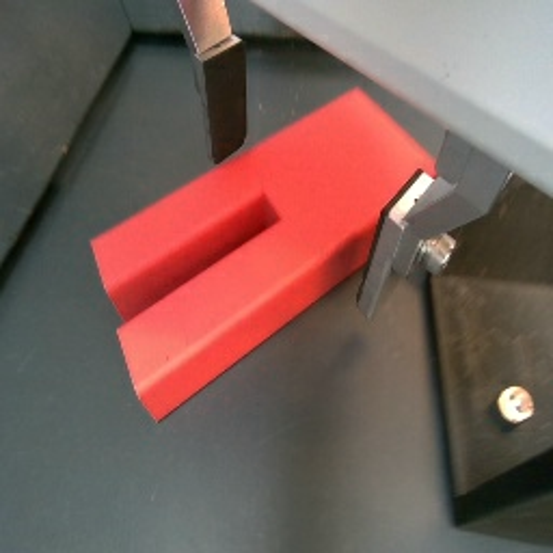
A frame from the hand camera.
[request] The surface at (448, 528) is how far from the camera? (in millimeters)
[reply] The camera is 116 mm from the surface at (448, 528).
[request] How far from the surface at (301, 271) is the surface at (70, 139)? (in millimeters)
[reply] That's roughly 161 mm.
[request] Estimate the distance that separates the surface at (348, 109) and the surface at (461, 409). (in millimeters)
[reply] Estimated: 122 mm.
